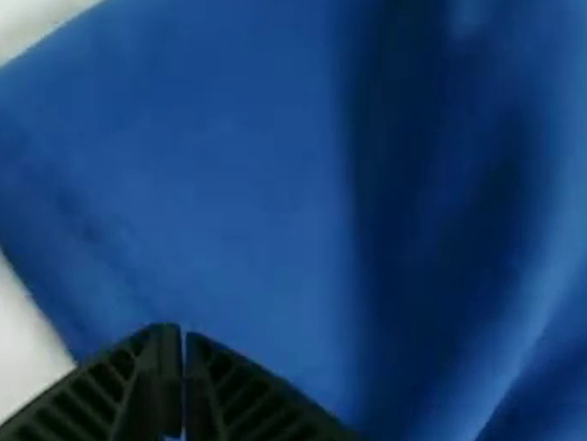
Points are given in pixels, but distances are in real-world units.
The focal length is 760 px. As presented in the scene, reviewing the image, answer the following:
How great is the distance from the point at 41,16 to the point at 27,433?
8.9 centimetres

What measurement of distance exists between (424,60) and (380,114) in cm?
1.4

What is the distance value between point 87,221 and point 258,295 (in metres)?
0.04

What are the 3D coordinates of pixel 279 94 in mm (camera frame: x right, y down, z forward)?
(-3, -27, 163)

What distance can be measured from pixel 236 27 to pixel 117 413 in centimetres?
8.6

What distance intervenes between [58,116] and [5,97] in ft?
0.04

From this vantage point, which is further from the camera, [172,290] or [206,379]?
[172,290]

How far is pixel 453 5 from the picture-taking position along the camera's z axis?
0.526 feet

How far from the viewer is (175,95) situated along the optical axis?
0.525 feet

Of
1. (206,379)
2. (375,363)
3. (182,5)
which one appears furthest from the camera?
(375,363)

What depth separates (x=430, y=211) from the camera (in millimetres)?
175

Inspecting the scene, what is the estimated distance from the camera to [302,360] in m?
0.18

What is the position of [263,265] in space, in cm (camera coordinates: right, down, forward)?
(-0.7, 1.0, 17.5)

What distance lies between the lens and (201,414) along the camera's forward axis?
0.361 feet

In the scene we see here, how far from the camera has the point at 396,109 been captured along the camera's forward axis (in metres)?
0.17

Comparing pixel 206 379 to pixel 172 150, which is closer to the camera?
pixel 206 379

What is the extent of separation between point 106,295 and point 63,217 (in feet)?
0.07

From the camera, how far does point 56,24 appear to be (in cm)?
15.2

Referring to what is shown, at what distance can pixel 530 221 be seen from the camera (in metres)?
0.17

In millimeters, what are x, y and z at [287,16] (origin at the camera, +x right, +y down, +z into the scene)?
(-1, -42, 158)

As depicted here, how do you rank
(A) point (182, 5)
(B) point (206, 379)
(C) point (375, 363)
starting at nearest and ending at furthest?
(B) point (206, 379), (A) point (182, 5), (C) point (375, 363)

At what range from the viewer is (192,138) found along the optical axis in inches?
6.44
